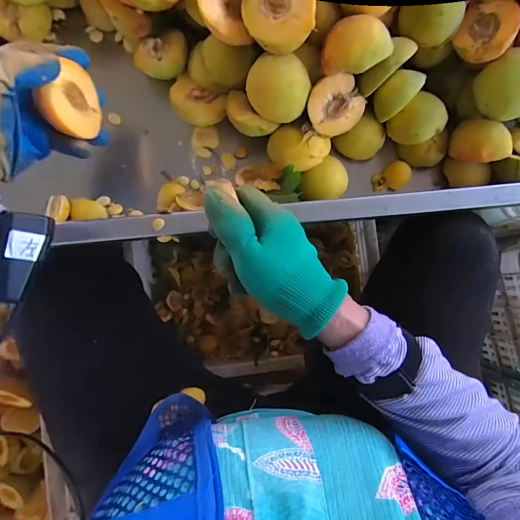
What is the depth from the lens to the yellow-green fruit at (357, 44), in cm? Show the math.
Opposite edges: (323, 46), (393, 46)
Actual size parallel to the image plane ≈ 6.1 cm
Size in pixels = 393 - 323 = 70 px
Focal length ≈ 360 px
Depth = focal length × actual size / size in pixels = 360 × 6.1 / 70 = 31.4 cm
